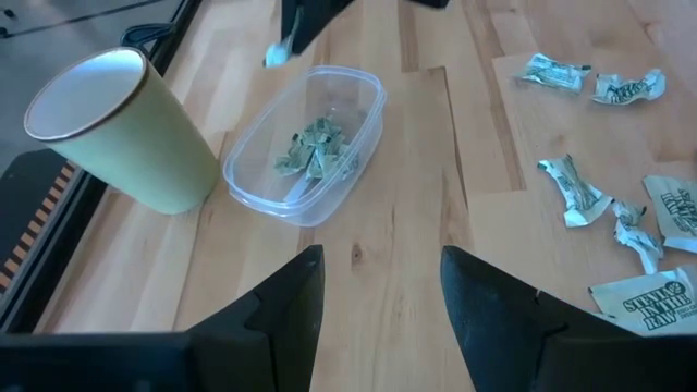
**A person stands opposite the camera, facing it. Is 'reach left from the cup' the right advice for getting the packet seen at (671, 191)?**
yes

**Drawing a vertical divider line midway between the cup and the packet seen at (671, 191), which side of it is the cup on, right or left?**
left

**Suppose the image is rotated 180 degrees. Which of the cup or the packet seen at (671, 191) would end up nearer the top edge?**
the packet

**If the photo were read like a map with north at the top, which of the packet seen at (671, 191) or the cup would be further north?**
the cup

